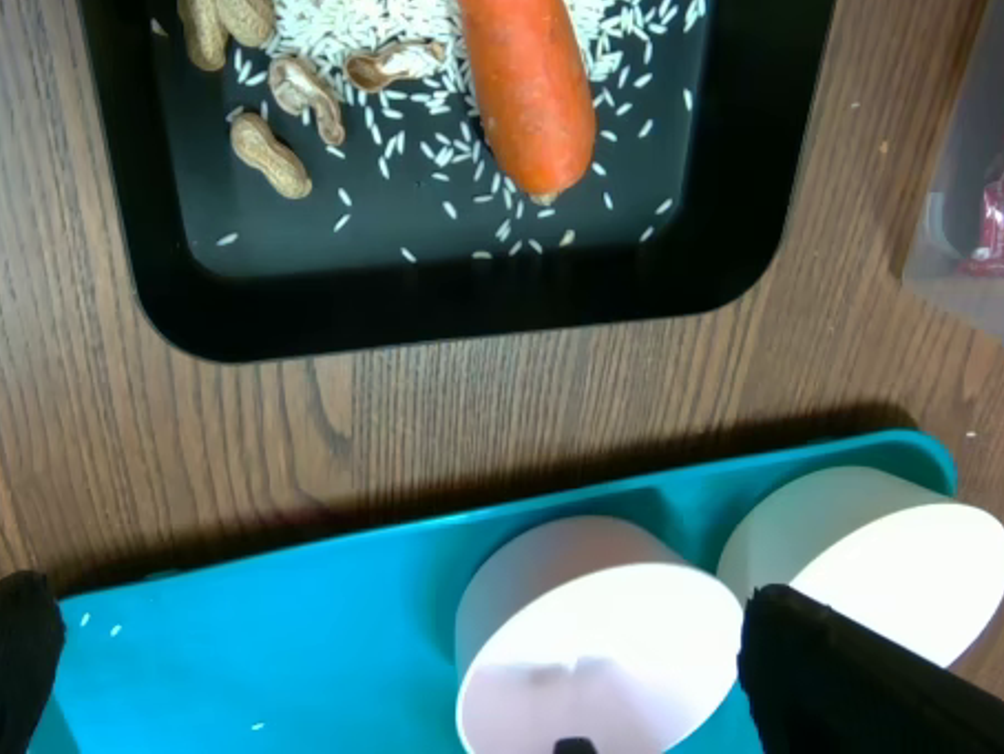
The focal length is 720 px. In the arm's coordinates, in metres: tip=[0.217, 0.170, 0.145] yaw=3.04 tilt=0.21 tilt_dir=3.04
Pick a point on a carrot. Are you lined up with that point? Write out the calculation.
Carrot: pixel (525, 56)
Spot straight below the gripper: (301, 259)
Offset right in the picture ≈ 0.058 m
Offset up in the picture ≈ 0.061 m
Picture right, in the arm's axes = (cos(yaw), sin(yaw)) = (cos(3.04), sin(3.04)) = (-0.995, 0.101)
Picture up, in the arm's axes = (-sin(yaw), cos(yaw)) = (-0.101, -0.995)
Move = offset right × picture right + offset up × picture up = 0.058 × (-0.995, 0.101) + 0.061 × (-0.101, -0.995) = (-0.064, -0.055) m
Target = tip + move = (0.217, 0.170) + (-0.064, -0.055) = (0.153, 0.115) m
Length of the move = √((-0.064)² + (-0.055)²) = 0.084 m
Lined up (within 0.02 m)? 0.084 ≥ 0.02, so no
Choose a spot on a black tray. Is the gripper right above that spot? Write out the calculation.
Black tray: pixel (308, 290)
Spot straight below the gripper: (301, 259)
Offset right in the picture ≈ 0.001 m
Offset up in the picture ≈ -0.010 m
Picture right, in the arm's axes = (cos(yaw), sin(yaw)) = (cos(3.04), sin(3.04)) = (-0.995, 0.101)
Picture up, in the arm's axes = (-sin(yaw), cos(yaw)) = (-0.101, -0.995)
Move = offset right × picture right + offset up × picture up = 0.001 × (-0.995, 0.101) + (-0.010) × (-0.101, -0.995) = (0.000, 0.010) m
Target = tip + move = (0.217, 0.170) + (0.000, 0.010) = (0.217, 0.180) m
Length of the move = √(0.000² + 0.010²) = 0.010 m
Lined up (within 0.02 m)? 0.010 < 0.02, so yes
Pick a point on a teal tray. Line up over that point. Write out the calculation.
Teal tray: pixel (279, 651)
Spot straight below the gripper: (301, 259)
Offset right in the picture ≈ -0.018 m
Offset up in the picture ≈ -0.172 m
Picture right, in the arm's axes = (cos(yaw), sin(yaw)) = (cos(3.04), sin(3.04)) = (-0.995, 0.101)
Picture up, in the arm's axes = (-sin(yaw), cos(yaw)) = (-0.101, -0.995)
Move = offset right × picture right + offset up × picture up = -0.018 × (-0.995, 0.101) + (-0.172) × (-0.101, -0.995) = (0.035, 0.169) m
Target = tip + move = (0.217, 0.170) + (0.035, 0.169) = (0.252, 0.339) m
Length of the move = √(0.035² + 0.169²) = 0.173 m
Lined up already (within 0.02 m)? 0.173 ≥ 0.02, so no
